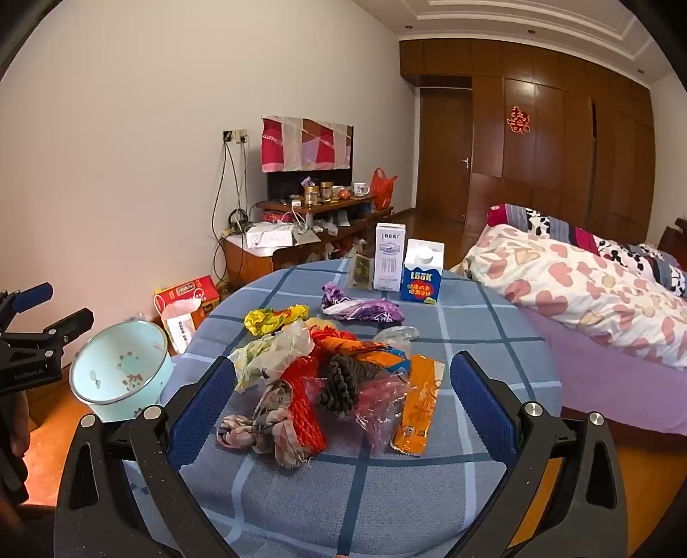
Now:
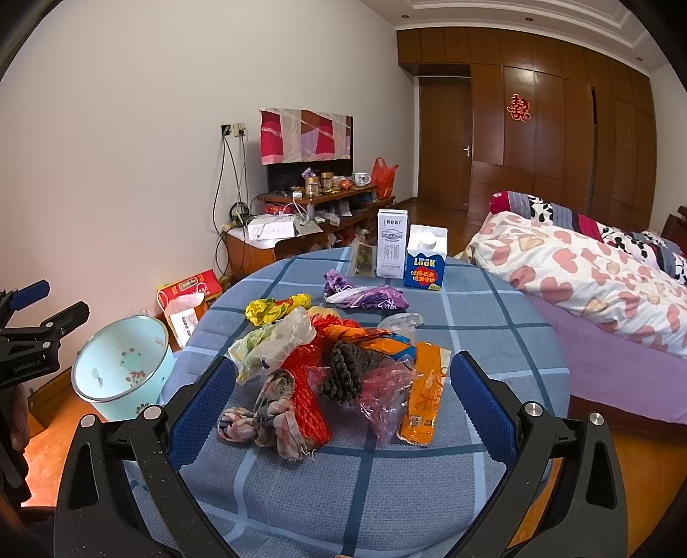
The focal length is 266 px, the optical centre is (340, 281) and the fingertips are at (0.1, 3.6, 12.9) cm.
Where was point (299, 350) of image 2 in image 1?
[297, 362]
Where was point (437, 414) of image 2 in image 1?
[430, 425]
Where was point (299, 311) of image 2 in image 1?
[299, 324]
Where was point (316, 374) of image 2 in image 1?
[313, 385]
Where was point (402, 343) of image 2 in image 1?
[397, 356]
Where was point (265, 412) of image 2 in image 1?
[264, 420]
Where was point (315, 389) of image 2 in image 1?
[313, 399]
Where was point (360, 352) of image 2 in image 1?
[357, 364]
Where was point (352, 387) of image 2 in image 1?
[349, 399]
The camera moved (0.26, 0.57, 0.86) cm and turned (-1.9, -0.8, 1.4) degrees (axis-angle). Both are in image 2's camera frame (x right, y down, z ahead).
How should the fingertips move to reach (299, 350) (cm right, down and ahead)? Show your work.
In image 1: (297, 362)
Lens distortion: small
Without the rotation = (297, 362) rotated by (1.9, 0.8, -1.4) degrees = (303, 353)
Parallax in x = 303 − 299 = 4 px, too small to triangulate
Depth by eye ≈ 25.6 cm
Right of the camera ≈ -4.1 cm
Down from the camera ≈ 6.9 cm
From the fingertips = (right, down, depth) − fingertips = (-4.1, 6.9, 25.6) − (0.1, 3.6, 12.9) = (-4.2, 3.3, 12.7) cm
If I closed now, would that point be between the fingertips? no
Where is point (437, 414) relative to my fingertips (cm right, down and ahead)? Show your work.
In image 1: (430, 425)
Lens distortion: too large to triangulate
Depth by eye ≈ 24.6 cm
Right of the camera ≈ 10.4 cm
Down from the camera ≈ 14.2 cm
From the fingertips = (right, down, depth) − fingertips = (10.4, 14.2, 24.6) − (0.1, 3.6, 12.9) = (10.3, 10.6, 11.7) cm
If I closed now, would that point be between the fingertips? no
